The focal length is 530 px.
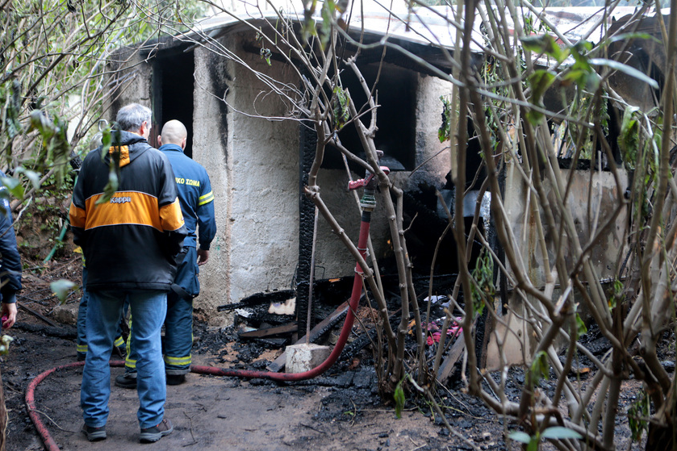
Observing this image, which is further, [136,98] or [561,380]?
[136,98]

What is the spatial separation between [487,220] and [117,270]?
2.79 meters

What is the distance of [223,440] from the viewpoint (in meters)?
3.17

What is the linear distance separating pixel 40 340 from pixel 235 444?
3166 mm

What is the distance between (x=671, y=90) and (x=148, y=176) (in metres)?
2.61

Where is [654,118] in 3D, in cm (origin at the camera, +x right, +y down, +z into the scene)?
(160, -55, 269)

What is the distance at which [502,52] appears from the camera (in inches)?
77.1

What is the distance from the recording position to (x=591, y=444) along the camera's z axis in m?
1.53

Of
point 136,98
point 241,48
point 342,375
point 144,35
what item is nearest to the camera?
point 342,375

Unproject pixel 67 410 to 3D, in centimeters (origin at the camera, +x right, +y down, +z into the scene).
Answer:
(-179, 122, 355)

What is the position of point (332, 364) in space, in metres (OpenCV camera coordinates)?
(-0.04, 0.96, 3.69)

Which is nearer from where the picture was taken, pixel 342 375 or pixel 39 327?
pixel 342 375

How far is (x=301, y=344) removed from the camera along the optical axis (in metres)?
4.40

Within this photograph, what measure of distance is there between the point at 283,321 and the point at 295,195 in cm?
139

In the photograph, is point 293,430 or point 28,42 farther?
point 28,42

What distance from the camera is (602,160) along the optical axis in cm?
497

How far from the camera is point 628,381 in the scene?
13.0 feet

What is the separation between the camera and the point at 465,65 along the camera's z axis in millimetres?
1055

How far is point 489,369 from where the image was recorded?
4060 millimetres

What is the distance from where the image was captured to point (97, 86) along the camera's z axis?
5103mm

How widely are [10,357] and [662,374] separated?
5.02m

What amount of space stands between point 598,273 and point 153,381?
391cm

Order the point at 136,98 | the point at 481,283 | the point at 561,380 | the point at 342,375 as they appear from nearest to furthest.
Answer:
1. the point at 561,380
2. the point at 481,283
3. the point at 342,375
4. the point at 136,98
